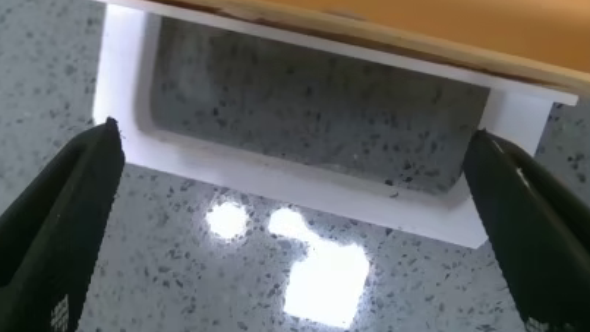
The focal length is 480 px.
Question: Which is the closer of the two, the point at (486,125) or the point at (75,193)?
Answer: the point at (75,193)

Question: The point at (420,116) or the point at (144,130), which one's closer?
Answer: the point at (144,130)

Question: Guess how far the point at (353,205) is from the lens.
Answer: 19.8 cm

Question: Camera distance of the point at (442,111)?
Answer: 19.3 cm

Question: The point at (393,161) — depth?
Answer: 19.7 cm

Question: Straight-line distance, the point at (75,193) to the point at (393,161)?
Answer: 13.4 cm

